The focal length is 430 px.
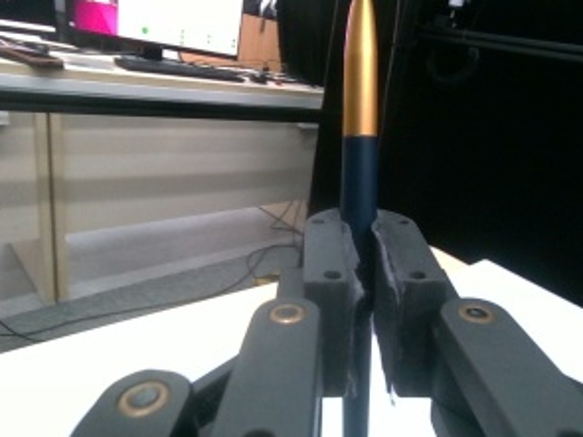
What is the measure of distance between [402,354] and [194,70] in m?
1.661

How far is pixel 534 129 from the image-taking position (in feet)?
3.814

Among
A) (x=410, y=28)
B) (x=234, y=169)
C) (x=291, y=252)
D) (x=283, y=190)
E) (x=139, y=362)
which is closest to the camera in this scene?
(x=139, y=362)

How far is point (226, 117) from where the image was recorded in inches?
42.75

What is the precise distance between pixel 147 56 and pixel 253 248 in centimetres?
91.8

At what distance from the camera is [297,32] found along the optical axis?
201.8 cm

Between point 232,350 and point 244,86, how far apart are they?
1290mm

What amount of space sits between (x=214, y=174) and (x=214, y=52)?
1.594 ft

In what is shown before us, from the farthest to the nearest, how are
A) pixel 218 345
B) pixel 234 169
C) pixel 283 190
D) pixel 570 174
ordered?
pixel 283 190 → pixel 234 169 → pixel 570 174 → pixel 218 345

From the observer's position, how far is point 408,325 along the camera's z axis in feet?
0.252

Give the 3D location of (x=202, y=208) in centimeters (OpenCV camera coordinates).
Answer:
(-33.6, -3.8, 165.6)

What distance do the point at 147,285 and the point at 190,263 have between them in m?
0.225

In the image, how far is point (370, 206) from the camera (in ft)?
0.349

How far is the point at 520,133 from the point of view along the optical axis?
119.4 centimetres

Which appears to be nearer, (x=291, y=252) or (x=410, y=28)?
(x=410, y=28)

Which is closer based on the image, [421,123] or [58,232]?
[58,232]

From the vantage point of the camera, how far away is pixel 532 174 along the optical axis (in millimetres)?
1175

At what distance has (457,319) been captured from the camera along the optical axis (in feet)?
0.224

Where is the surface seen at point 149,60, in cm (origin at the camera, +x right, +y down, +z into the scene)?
(-51.8, -57.8, 159.3)

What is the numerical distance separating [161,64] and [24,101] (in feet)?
2.592

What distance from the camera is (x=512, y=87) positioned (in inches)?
47.37

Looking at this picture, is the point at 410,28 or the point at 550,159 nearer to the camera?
the point at 550,159

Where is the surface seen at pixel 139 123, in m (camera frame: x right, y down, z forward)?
(-0.475, -0.298, 1.371)
